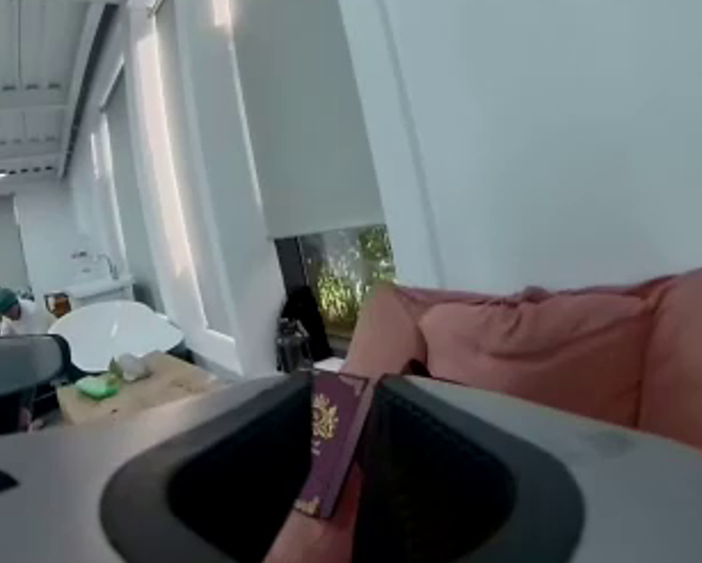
> Is it more than 0.5 m from the camera to the spot at (204, 88)?
Yes
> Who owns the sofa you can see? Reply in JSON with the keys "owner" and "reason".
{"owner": null, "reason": "I can't tell who owns the sofa from a photo."}
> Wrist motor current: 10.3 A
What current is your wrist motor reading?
My wrist motor current reads 10.3 A.
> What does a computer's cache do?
A cache keeps recently or often used data close at hand so the computer can get to it faster.
> What is the true 3D distance from the spot at (575, 401) to the spot at (629, 5)?
0.571 m
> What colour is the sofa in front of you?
Pinkish red
> The book at pixel (334, 447) and the spot at (252, 106): which of them is farther from the lens?
The spot at (252, 106)
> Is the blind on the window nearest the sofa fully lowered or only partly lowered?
It is only partly lowered, leaving the bottom of the window uncovered.
